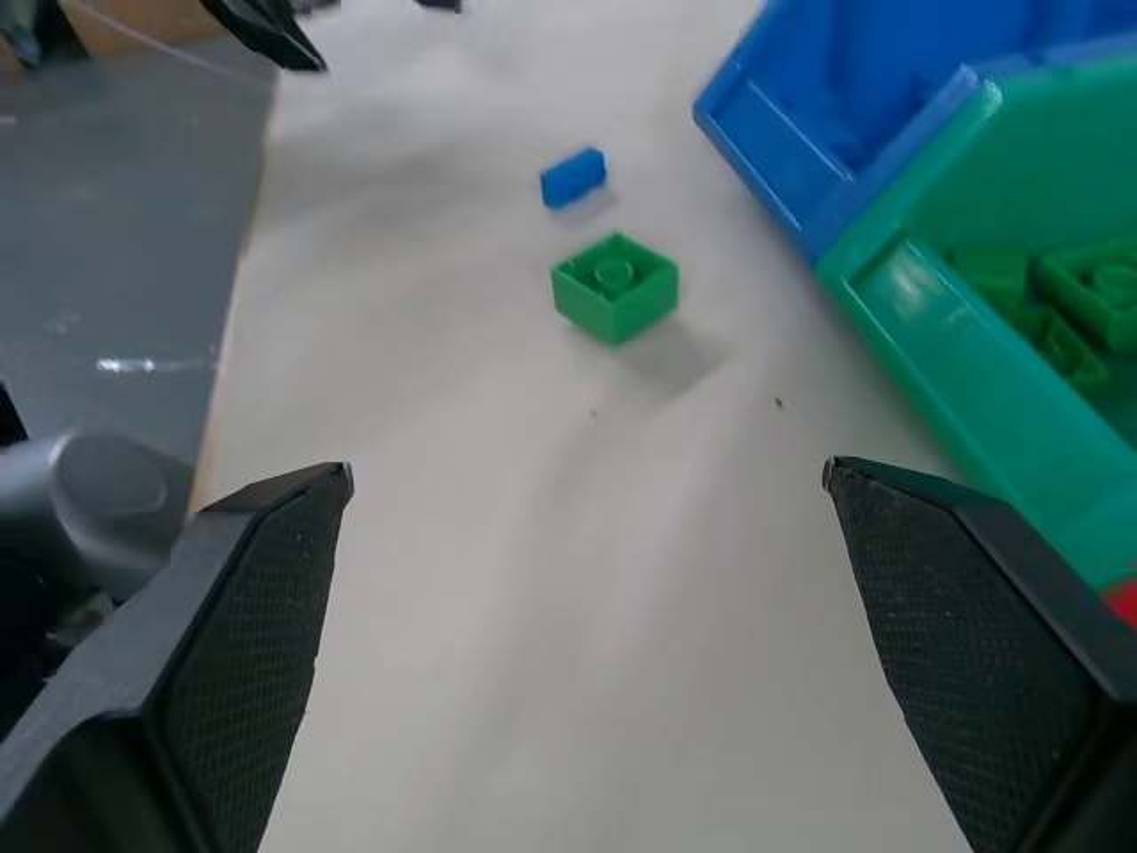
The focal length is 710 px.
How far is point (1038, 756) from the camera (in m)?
0.06
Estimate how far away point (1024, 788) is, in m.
0.06
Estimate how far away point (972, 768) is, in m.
0.07
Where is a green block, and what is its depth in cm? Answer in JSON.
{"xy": [613, 288], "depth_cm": 24.0}
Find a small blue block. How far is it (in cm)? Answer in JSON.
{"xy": [581, 173], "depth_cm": 30.8}
